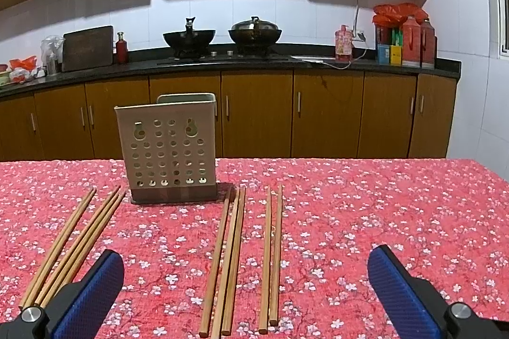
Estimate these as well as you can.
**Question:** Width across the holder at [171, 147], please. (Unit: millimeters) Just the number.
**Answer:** 131

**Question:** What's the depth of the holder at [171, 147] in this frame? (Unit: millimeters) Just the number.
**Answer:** 388

